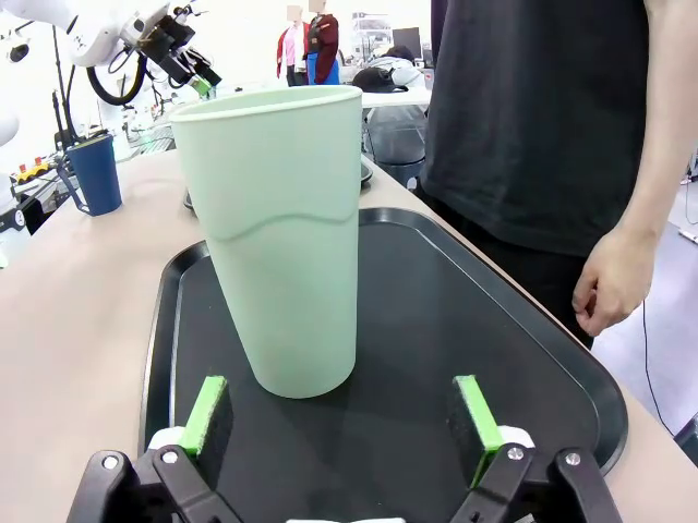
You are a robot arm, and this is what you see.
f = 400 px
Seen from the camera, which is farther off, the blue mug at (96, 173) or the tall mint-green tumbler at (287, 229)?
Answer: the blue mug
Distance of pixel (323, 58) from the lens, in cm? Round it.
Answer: 332 cm
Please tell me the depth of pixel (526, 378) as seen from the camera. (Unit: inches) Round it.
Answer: 9 in
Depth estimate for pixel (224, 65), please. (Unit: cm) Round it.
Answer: 378 cm
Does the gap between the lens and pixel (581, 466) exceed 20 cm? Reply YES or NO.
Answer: NO
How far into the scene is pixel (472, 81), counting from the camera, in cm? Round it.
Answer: 41 cm
